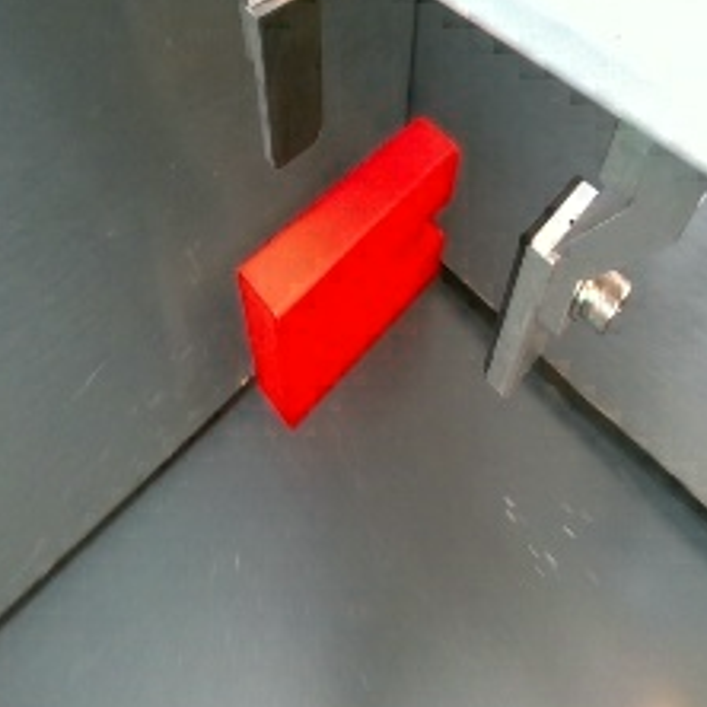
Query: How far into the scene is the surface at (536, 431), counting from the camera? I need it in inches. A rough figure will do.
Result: It's 9 inches away.
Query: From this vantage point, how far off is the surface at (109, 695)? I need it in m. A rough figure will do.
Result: Somewhere near 0.18 meters.
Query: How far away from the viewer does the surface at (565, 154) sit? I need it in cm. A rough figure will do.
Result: Its depth is about 23 centimeters.
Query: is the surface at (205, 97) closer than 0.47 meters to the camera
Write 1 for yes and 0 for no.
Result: 1
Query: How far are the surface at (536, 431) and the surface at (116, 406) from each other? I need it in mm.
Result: roughly 179 millimeters
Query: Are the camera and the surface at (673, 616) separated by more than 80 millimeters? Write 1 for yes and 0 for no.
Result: 1
